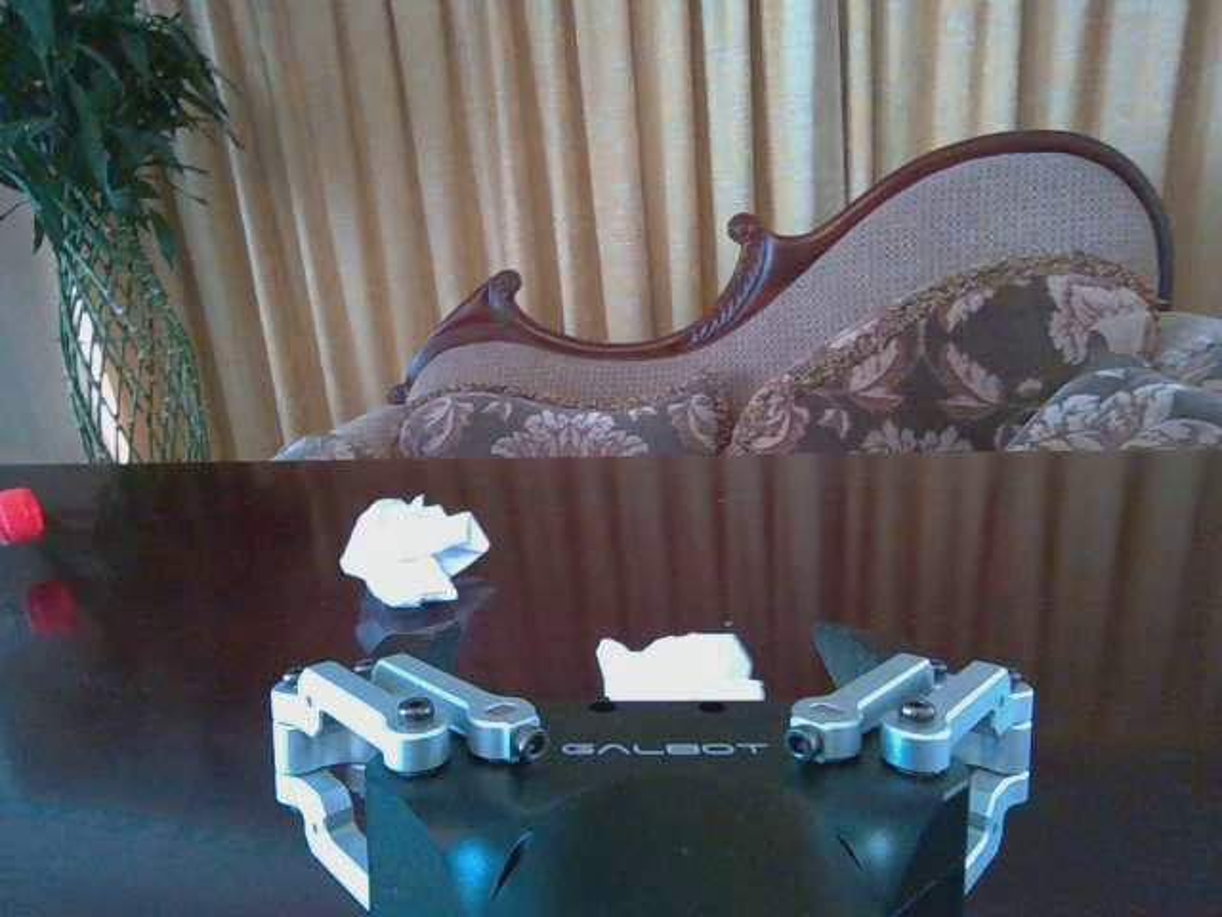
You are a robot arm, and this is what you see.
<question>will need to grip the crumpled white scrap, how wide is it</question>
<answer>55 mm</answer>
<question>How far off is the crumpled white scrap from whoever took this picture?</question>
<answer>360 mm</answer>
